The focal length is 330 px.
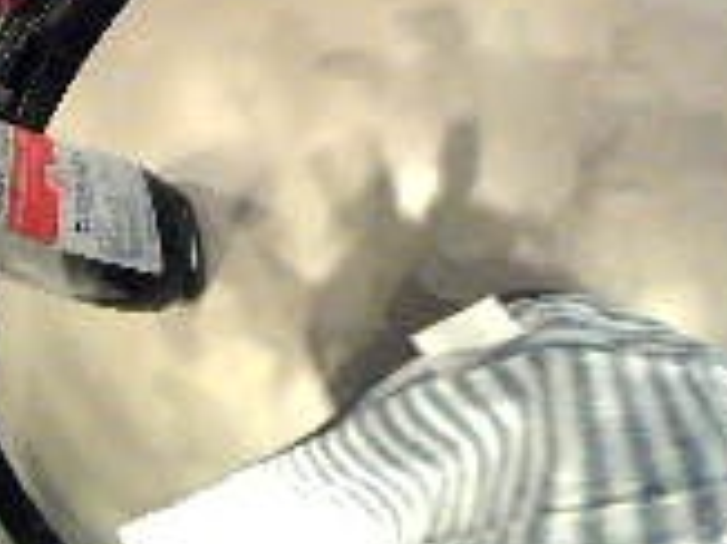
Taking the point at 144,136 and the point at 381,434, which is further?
the point at 144,136

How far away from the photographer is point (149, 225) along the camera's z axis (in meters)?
0.144

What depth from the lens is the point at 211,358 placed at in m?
0.181

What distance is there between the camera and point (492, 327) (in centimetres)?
10.2

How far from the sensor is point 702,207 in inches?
4.64

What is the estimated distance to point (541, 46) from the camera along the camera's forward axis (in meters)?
0.139

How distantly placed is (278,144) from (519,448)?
0.172 meters

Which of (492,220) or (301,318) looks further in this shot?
(301,318)

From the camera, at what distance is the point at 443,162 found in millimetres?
150

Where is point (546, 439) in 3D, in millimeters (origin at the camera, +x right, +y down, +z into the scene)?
(39, 41, 68)

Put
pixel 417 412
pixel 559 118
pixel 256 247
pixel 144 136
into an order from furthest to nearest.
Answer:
pixel 144 136 → pixel 256 247 → pixel 559 118 → pixel 417 412

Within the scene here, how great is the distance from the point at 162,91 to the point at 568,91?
27.2cm

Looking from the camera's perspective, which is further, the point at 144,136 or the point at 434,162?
the point at 144,136

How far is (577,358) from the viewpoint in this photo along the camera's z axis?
0.079 metres

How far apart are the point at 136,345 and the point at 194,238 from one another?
0.288 ft

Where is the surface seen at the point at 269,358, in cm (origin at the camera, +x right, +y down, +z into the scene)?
(-4.7, 4.5, 17.1)

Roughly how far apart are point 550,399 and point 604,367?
1.6 cm

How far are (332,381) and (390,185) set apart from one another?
3.83 inches

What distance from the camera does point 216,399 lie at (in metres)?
0.179

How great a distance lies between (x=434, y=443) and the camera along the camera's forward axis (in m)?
0.109

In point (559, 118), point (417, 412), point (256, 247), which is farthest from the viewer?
point (256, 247)

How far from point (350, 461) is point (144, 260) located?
11.8cm

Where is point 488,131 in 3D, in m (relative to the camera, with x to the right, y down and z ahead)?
(0.061, -0.067, 0.145)
